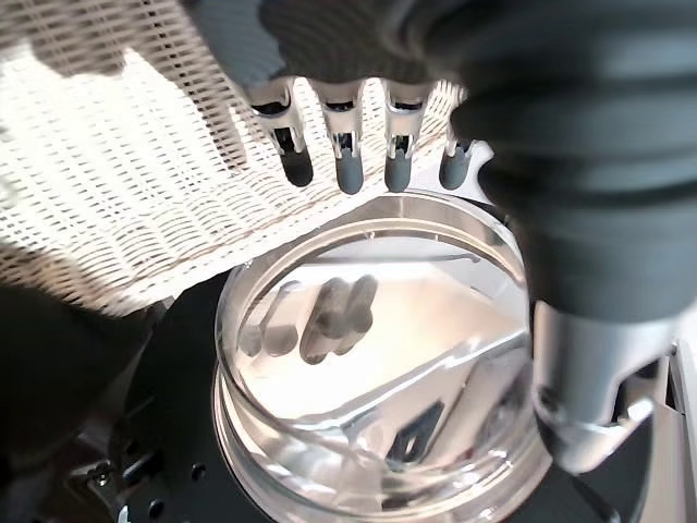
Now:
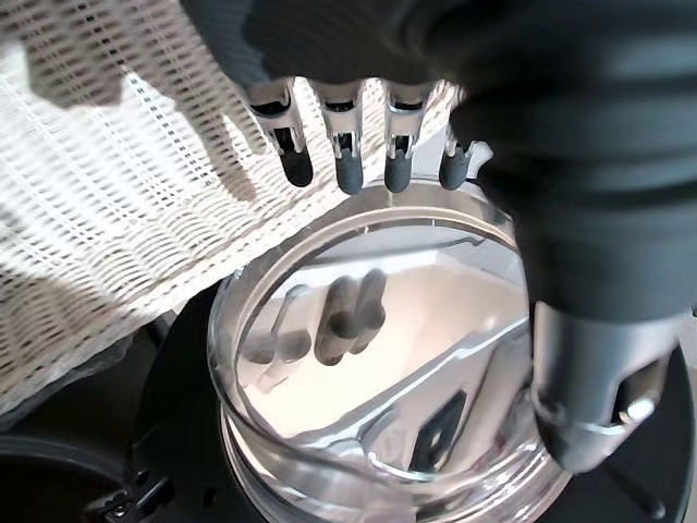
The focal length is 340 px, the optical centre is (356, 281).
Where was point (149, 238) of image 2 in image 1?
[171, 218]
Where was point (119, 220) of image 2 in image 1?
[145, 198]
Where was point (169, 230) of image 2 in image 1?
[190, 213]
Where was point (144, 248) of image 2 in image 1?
[165, 227]
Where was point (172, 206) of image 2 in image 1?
[196, 191]
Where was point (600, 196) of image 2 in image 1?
on the gripper
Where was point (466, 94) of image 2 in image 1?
on the gripper
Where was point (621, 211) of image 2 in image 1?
on the gripper
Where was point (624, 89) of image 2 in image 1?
on the gripper
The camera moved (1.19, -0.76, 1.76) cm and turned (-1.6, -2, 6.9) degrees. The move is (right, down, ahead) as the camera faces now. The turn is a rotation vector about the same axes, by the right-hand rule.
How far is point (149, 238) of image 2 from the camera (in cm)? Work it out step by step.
Match in image 1: (171, 218)
Lens distortion: small
With the camera's turn undone = (171, 218) rotated by (1.6, 2, -6.9) degrees = (179, 231)
Shift in x = 179 - 149 = 30 px
Pixels from centre = 179 - 356 = -177 px
Depth = (focal length × move right - pixels from centre × move ahead) / shift = (340 × 1.19 - (-177) × 1.76) / 30 = (404.6 - (-311.52)) / 30 = 716.12 / 30 = 23.9 cm
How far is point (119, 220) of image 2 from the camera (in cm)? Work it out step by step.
Match in image 1: (145, 198)
Lens distortion: small
With the camera's turn undone = (145, 198) rotated by (1.6, 2, -6.9) degrees = (151, 215)
Shift in x = 151 - 119 = 32 px
Pixels from centre = 151 - 356 = -205 px
Depth = (focal length × move right - pixels from centre × move ahead) / shift = (340 × 1.19 - (-205) × 1.76) / 32 = (404.6 - (-360.8)) / 32 = 765.4 / 32 = 23.9 cm
